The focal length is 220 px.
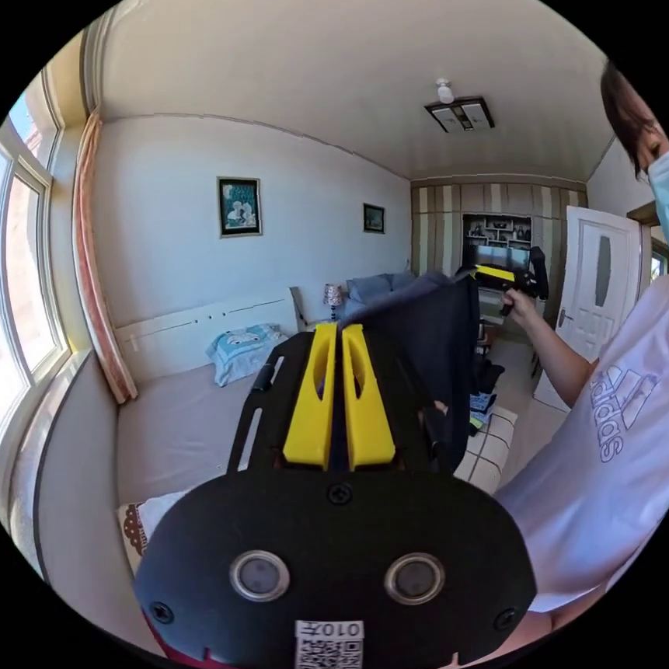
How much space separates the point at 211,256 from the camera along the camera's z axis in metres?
1.80

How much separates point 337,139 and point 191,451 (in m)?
3.44

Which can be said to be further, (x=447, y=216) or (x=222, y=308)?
(x=447, y=216)

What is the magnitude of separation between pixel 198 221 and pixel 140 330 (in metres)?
1.14

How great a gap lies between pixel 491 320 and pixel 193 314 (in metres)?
4.10

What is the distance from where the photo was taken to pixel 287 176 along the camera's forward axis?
2036 millimetres

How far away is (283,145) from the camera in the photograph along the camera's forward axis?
6.107 ft

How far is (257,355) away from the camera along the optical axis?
6.046 feet

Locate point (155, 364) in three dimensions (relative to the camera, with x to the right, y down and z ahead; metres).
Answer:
(-1.670, 0.292, 1.608)

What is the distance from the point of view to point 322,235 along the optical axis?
8.417 ft

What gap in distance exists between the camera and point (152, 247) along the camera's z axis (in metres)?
1.41

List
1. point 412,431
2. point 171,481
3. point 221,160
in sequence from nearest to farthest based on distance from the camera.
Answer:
point 412,431 → point 171,481 → point 221,160

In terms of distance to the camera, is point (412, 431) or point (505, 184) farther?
point (505, 184)

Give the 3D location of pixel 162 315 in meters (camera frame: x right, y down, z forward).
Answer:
(-1.554, -0.154, 1.600)

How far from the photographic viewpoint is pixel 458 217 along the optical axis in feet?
10.44

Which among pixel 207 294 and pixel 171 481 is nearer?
pixel 171 481

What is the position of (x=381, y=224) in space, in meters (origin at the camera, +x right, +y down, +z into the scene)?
(0.779, -1.790, 3.224)

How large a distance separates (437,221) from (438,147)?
1.56m

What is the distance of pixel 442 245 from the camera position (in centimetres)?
355.8

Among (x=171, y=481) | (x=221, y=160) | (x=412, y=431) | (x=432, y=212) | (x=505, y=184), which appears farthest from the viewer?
(x=432, y=212)

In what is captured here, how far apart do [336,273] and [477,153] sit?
8.976ft

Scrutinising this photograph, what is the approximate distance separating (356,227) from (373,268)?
0.73 m

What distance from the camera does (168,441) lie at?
1.01 m
